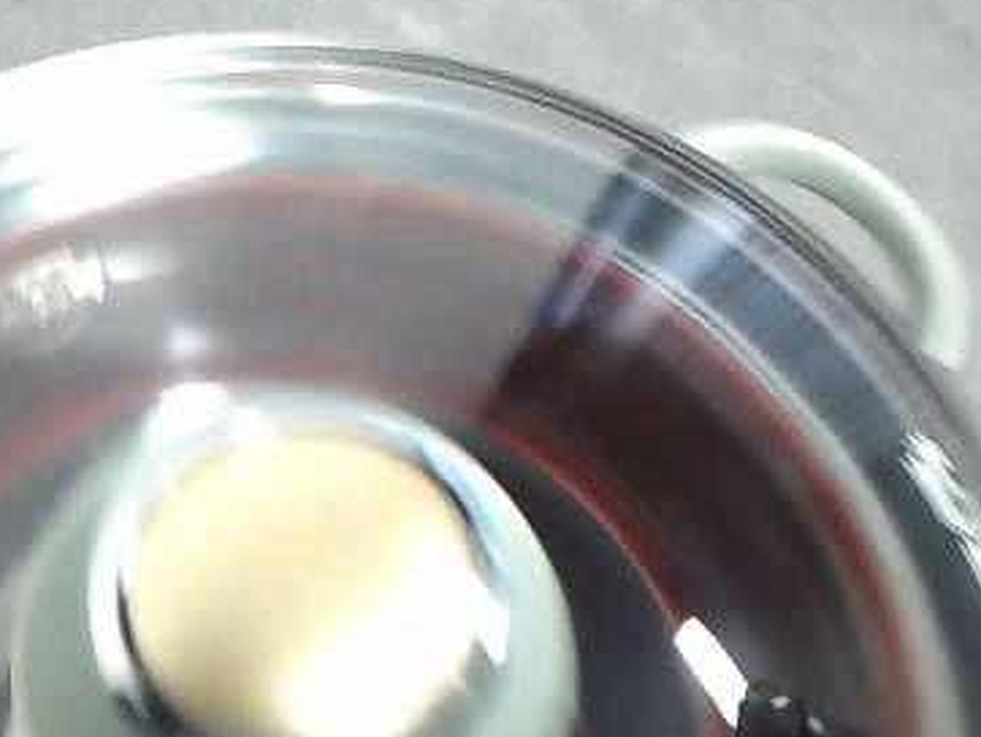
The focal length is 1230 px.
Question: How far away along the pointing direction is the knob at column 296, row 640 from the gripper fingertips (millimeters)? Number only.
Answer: 6

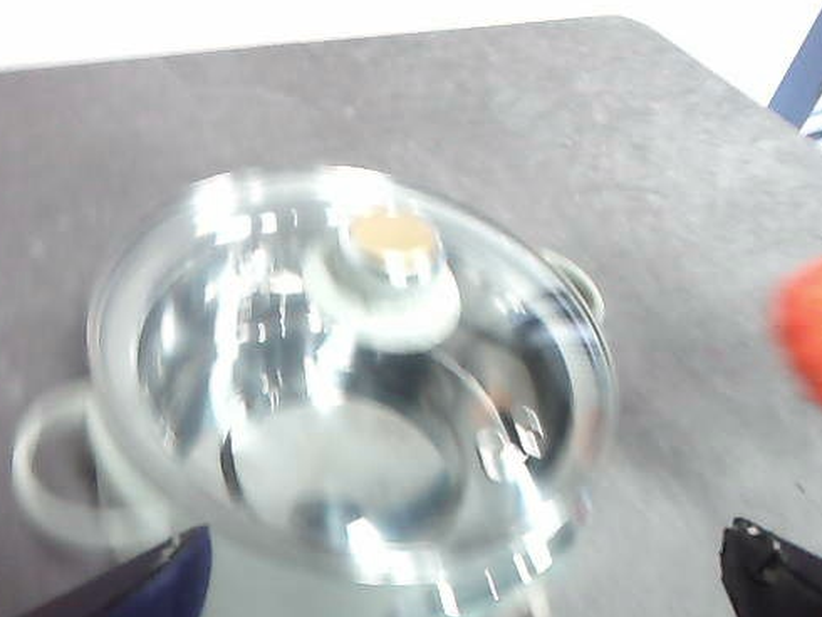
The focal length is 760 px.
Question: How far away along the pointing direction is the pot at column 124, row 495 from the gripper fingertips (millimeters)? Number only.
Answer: 149

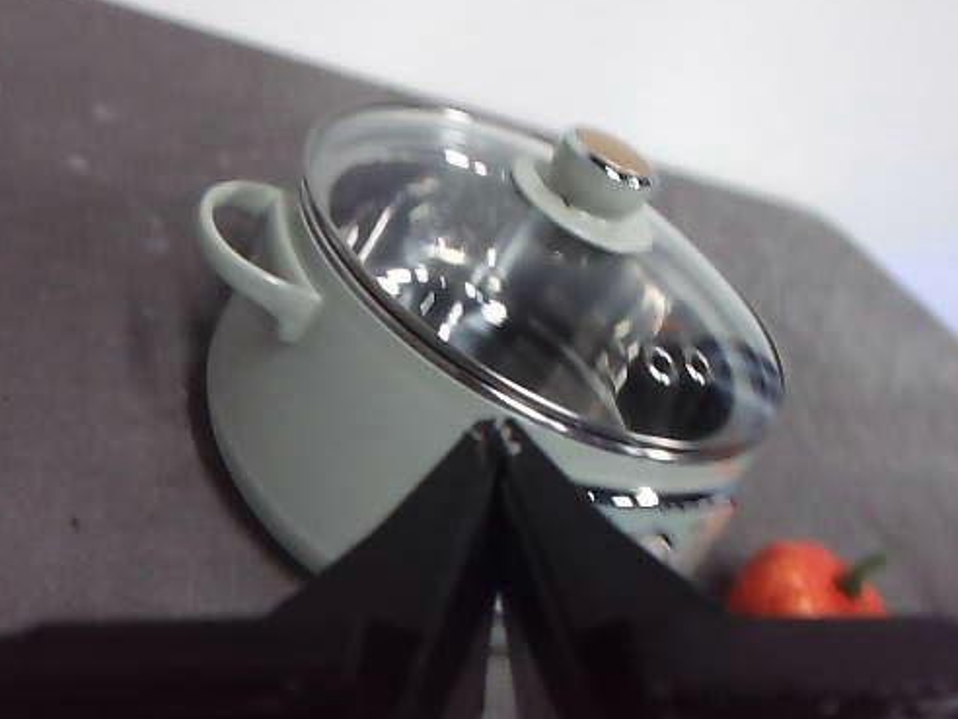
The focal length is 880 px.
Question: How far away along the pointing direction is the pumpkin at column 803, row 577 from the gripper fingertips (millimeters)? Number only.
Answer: 250

